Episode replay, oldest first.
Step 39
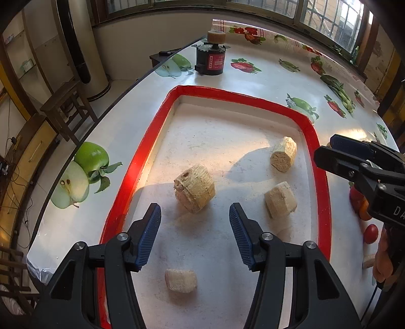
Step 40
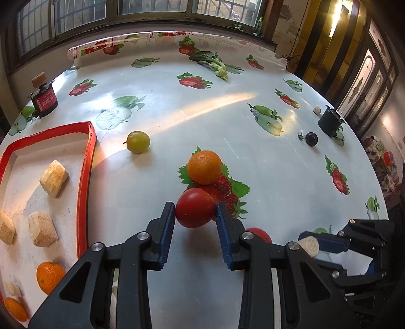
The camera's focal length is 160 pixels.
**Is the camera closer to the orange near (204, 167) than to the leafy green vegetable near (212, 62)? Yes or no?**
yes

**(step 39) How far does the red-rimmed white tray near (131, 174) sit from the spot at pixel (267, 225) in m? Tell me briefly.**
Just about 0.140 m.

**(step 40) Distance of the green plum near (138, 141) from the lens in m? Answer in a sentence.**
It's about 0.165 m away.

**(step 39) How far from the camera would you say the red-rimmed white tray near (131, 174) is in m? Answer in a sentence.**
That's 0.134 m.

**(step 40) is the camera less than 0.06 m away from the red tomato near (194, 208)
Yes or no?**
no

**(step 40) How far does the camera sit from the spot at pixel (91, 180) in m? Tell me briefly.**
Close to 0.148 m.

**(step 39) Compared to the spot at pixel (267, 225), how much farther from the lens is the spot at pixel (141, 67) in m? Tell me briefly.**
1.268 m.

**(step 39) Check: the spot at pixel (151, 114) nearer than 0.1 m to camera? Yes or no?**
no

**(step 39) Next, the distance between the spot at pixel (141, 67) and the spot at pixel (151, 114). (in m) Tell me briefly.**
Best guess: 1.660 m.

